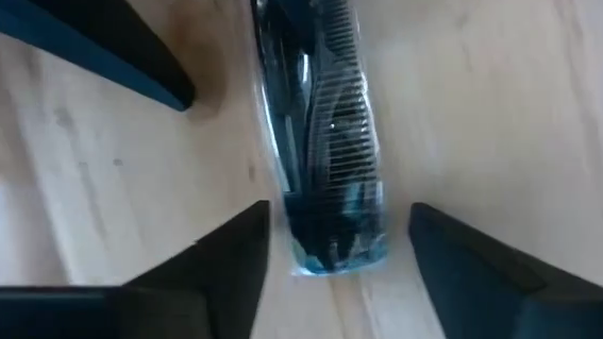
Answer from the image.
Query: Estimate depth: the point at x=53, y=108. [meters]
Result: 0.096
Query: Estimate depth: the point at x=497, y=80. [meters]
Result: 0.077
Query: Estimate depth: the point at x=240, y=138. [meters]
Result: 0.091
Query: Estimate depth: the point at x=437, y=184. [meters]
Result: 0.083
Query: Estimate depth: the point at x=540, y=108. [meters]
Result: 0.076
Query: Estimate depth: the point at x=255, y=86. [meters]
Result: 0.088
